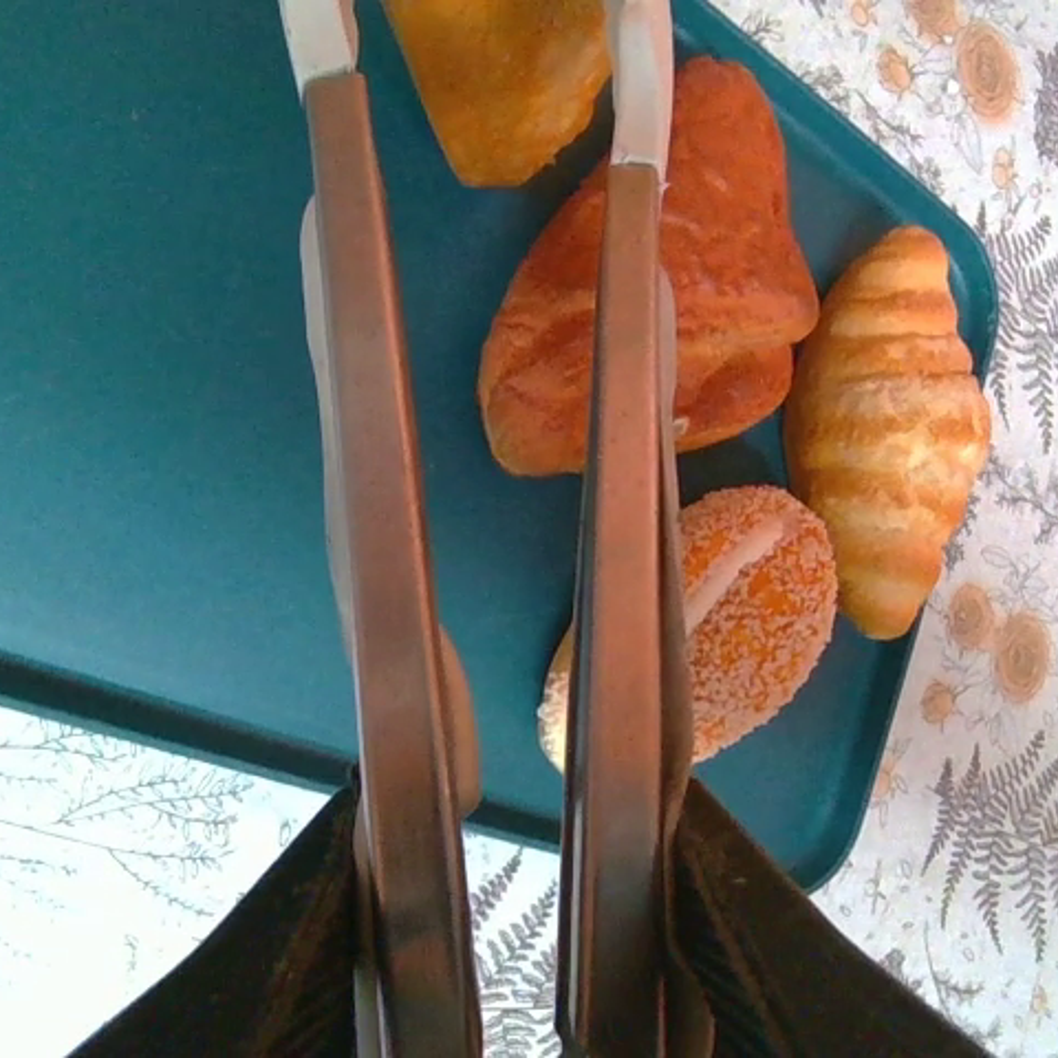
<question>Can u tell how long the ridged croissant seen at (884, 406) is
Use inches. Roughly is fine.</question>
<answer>4 in</answer>
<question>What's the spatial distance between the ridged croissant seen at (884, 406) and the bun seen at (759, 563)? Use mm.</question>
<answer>79 mm</answer>
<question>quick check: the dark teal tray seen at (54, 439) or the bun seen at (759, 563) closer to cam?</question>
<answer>The dark teal tray</answer>
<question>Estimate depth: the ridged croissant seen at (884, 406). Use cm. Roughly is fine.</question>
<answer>27 cm</answer>
